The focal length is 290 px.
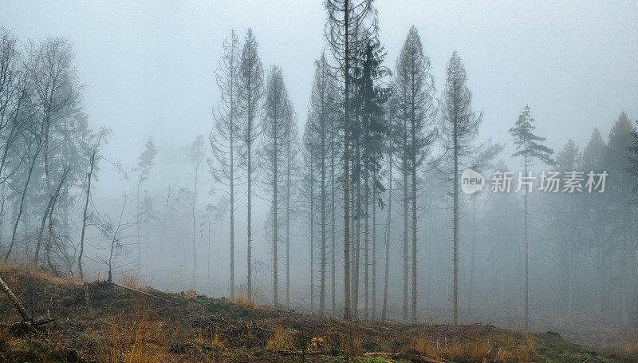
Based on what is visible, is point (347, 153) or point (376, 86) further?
point (376, 86)

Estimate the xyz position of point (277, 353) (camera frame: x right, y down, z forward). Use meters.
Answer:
(-0.72, 3.02, 5.10)

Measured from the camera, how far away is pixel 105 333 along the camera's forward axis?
16.7 ft

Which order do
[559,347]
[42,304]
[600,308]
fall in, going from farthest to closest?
[600,308] > [559,347] > [42,304]

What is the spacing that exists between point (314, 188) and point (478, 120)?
12437 mm

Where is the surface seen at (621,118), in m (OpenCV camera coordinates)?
(26.58, -5.53, 25.52)

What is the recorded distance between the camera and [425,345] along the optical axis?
6.59 metres

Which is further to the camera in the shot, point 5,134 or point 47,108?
point 5,134

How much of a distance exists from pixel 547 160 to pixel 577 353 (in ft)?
60.4

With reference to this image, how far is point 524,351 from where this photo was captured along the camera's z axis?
7383mm

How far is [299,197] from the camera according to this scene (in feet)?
105

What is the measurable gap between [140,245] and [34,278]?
5439 cm

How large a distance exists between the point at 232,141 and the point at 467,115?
560 inches

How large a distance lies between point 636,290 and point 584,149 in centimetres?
1574

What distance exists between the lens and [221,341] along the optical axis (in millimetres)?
5816

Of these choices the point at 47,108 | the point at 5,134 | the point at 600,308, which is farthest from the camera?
the point at 600,308

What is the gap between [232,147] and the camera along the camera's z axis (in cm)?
1856

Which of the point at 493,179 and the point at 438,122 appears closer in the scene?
the point at 438,122

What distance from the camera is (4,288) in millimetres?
4105

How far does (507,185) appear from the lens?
33.5m

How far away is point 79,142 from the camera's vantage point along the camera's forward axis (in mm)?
22969

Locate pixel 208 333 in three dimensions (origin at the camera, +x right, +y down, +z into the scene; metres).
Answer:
(-2.42, 3.34, 6.37)

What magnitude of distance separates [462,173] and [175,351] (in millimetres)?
26069
